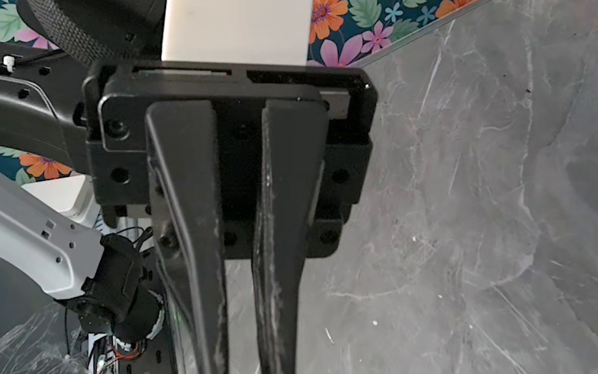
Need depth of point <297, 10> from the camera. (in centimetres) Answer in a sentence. The distance between the lens and point <297, 10> is 14.0 cm.
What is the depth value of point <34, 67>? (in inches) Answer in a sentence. Point <34, 67> appears at a camera distance of 10.0 in.
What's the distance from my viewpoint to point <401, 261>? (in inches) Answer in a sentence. The depth of point <401, 261> is 21.2 in.
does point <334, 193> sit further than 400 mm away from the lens No
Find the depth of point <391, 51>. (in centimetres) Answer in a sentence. In camera coordinates, point <391, 51> has a depth of 74.0 cm.
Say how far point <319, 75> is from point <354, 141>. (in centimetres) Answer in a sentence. Point <319, 75> and point <354, 141> sit about 2.6 cm from each other.
